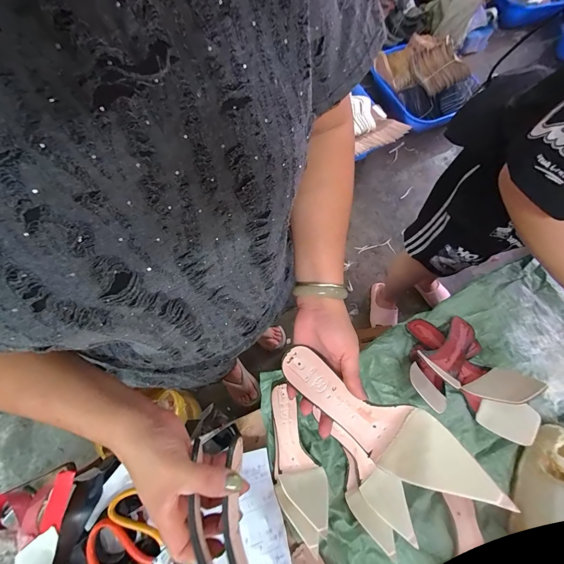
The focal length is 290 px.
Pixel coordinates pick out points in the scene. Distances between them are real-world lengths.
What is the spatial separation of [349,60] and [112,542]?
0.689m

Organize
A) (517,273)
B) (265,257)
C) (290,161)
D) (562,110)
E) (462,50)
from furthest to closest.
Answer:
(462,50) > (517,273) > (562,110) > (265,257) > (290,161)

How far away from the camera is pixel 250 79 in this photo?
0.495 ft

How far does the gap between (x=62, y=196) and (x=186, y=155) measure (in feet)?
0.199

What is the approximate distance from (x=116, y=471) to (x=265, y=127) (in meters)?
0.593

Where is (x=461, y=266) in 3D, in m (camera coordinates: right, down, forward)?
(0.501, -0.044, 0.812)

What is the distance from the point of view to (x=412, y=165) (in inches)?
66.05

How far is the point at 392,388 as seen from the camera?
558 millimetres

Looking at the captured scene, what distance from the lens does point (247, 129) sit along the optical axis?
16.0cm

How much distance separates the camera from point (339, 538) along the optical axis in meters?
0.467

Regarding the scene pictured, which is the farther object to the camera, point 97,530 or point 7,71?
point 97,530

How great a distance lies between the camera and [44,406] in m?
0.268

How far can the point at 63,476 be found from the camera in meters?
0.440

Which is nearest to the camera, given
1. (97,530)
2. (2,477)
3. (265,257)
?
(265,257)

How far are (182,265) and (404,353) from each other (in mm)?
544

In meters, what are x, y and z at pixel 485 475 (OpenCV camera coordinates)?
(0.183, 0.174, 0.262)

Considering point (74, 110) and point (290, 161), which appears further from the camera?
point (290, 161)

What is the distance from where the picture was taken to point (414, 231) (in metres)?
0.889

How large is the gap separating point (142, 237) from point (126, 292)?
3.2 centimetres

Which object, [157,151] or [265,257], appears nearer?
[157,151]

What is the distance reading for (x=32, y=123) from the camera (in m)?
0.121

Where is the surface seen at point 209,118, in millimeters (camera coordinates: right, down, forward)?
(-38, -85, 151)

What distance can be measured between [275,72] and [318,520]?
53.0cm
